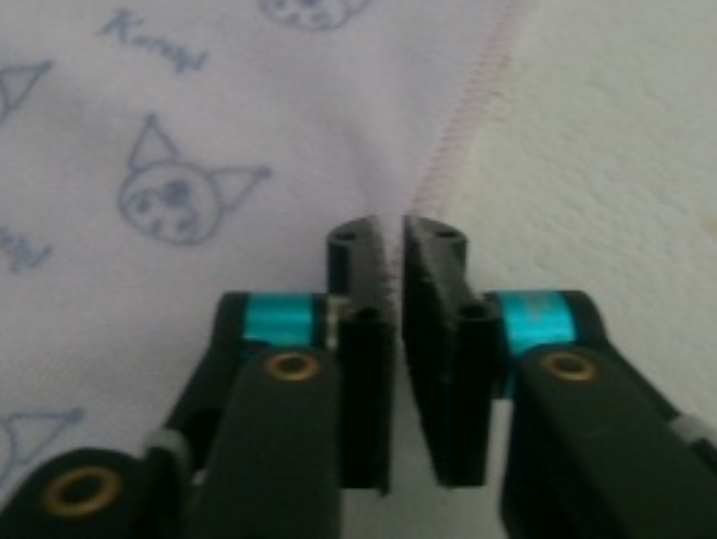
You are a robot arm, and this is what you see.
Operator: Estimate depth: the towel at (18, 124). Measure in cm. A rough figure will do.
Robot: 13
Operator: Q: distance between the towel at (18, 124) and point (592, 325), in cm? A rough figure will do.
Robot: 12
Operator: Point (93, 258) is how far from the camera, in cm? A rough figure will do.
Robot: 12
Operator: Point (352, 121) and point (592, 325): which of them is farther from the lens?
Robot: point (352, 121)
